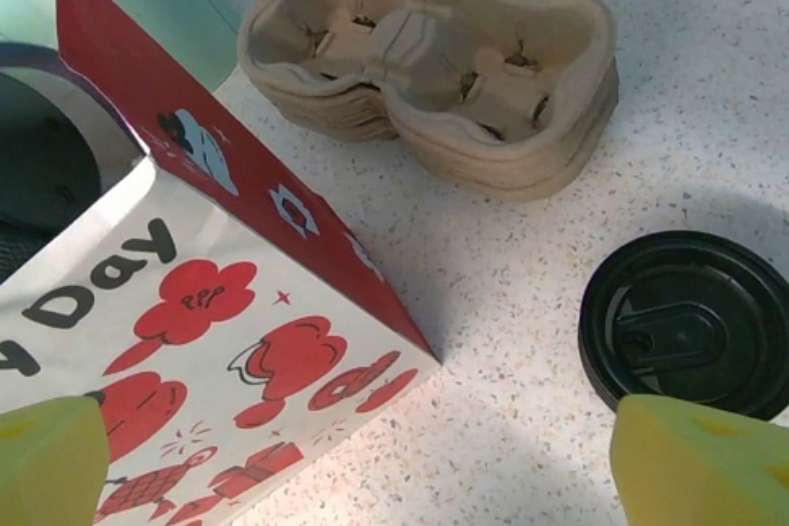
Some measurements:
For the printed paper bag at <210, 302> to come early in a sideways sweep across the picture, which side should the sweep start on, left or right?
Left.
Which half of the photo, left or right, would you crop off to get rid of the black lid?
Right.
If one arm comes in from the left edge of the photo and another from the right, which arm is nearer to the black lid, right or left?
Right.
